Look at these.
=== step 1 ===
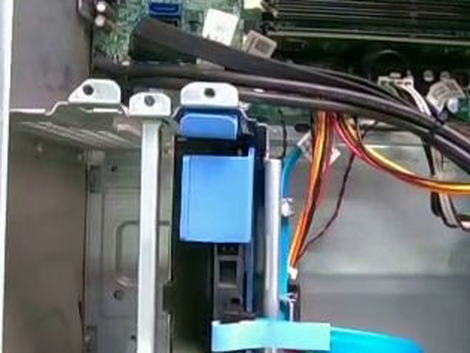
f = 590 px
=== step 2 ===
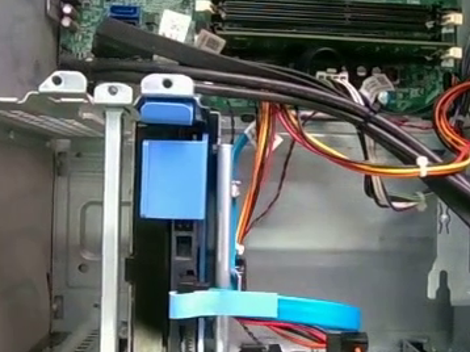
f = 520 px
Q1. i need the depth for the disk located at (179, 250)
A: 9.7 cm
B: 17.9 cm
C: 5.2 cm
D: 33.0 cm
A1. B

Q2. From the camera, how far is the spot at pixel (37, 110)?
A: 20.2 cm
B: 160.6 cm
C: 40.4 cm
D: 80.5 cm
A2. A

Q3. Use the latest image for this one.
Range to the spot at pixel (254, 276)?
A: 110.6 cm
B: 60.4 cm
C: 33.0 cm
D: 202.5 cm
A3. C

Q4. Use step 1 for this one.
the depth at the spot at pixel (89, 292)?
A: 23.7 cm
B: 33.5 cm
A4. B

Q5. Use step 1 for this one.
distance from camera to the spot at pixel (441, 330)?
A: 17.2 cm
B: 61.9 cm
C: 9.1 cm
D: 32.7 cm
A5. D

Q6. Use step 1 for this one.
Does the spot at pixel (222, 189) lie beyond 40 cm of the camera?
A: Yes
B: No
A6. B

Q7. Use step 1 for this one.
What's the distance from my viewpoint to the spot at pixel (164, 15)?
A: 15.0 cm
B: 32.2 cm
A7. B

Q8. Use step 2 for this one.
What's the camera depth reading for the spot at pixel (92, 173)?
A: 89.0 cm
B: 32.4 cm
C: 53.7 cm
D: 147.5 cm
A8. B

